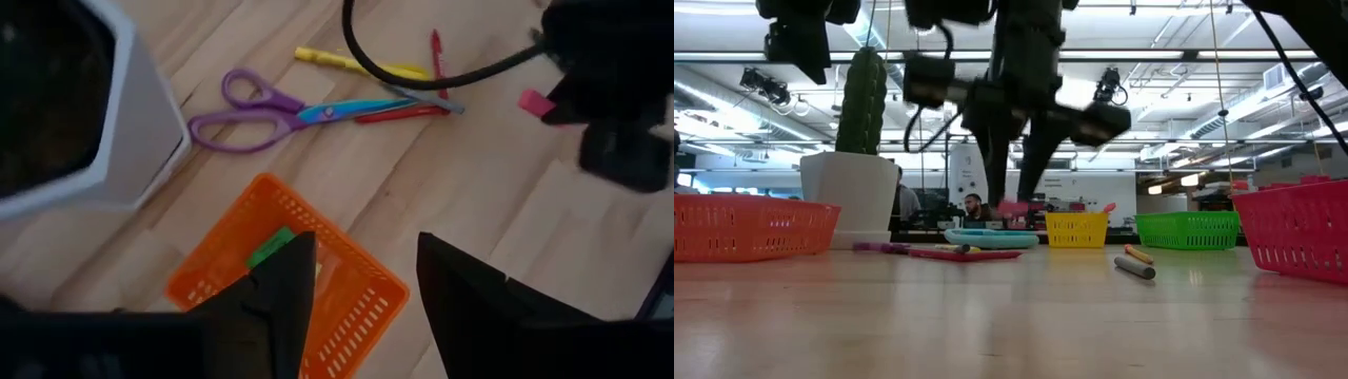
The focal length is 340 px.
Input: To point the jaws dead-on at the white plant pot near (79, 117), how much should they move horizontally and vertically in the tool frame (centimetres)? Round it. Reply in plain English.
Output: That's 14 centimeters to the left and 3 centimeters up.
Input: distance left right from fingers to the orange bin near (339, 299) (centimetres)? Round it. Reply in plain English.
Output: Maybe 1 centimeter to the left.
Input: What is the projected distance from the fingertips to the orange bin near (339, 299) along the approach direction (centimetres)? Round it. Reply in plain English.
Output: 16 centimeters in the pointing direction.
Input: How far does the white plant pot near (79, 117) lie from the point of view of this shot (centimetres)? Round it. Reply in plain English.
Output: 17 centimeters.
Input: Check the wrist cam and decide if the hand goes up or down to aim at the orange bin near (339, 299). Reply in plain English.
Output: Go down to aim at the orange bin near (339, 299).
